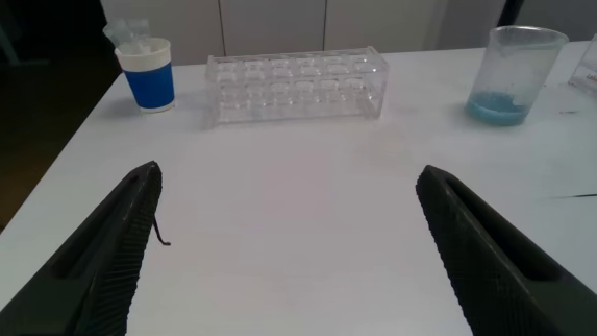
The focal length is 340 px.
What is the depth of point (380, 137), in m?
0.43
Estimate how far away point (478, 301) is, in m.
0.08
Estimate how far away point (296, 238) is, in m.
0.32
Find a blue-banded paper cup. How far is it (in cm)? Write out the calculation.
Location: (146, 67)
Endpoints: (144, 53), (160, 111)
Span in the image = sqrt((160 - 144)**2 + (111 - 53)**2) = 60 px
Physical span ~ 8.6 cm
Depth = focal length * physical span / span in the image = 340 * 8.6 / 60 = 48.7 cm
